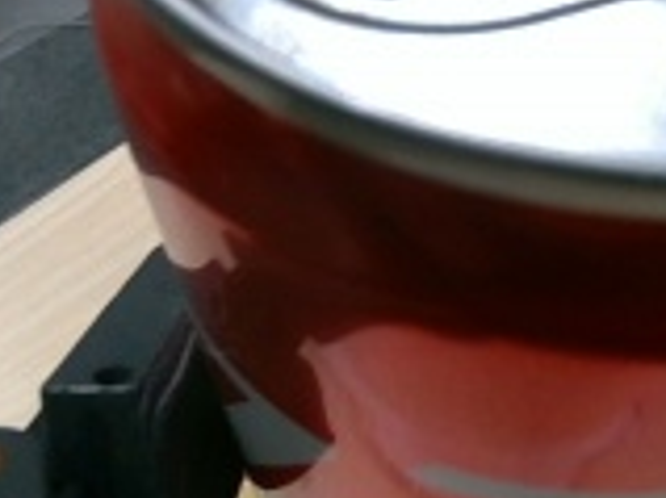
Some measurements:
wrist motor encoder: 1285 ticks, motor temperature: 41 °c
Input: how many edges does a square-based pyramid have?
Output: eight edges
Input: Which of point (x=102, y=295) and point (x=115, y=487) is at the front, depth-wise?
Output: Point (x=115, y=487), I think.
Input: How far is point (x=10, y=186) from where the picture was taken?
Output: Looks like 148.4 cm.
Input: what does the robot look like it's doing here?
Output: probably gripping or reaching for a can
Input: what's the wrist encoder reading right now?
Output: the wrist encoder reads 1285 ticks.
Input: depth from camera for point (x=483, y=458)
Output: Looks like 6.1 cm.
Input: What distance separates the can located at (x=538, y=433) from the camera?
Output: Approximately 5.8 cm.
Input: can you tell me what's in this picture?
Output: it's a blurry close-up of a shiny red can-like object with a silvery rim, next to a black part, with a light wood surface behind.
